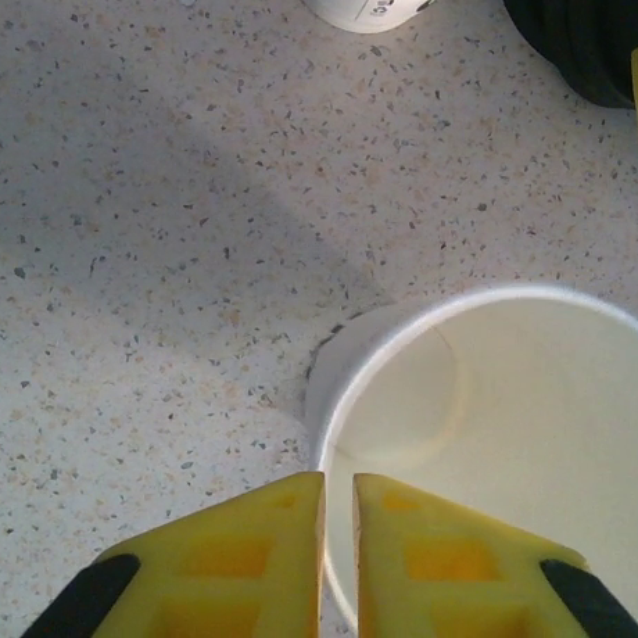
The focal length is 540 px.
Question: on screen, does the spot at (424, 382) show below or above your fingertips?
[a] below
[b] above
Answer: b

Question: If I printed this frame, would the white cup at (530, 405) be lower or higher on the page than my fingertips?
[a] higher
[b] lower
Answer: a

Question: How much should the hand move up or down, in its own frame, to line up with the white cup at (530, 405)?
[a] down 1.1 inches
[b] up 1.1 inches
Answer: a

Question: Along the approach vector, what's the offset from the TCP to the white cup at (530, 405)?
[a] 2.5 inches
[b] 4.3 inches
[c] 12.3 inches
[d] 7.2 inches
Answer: a

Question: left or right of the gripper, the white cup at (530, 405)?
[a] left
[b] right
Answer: b

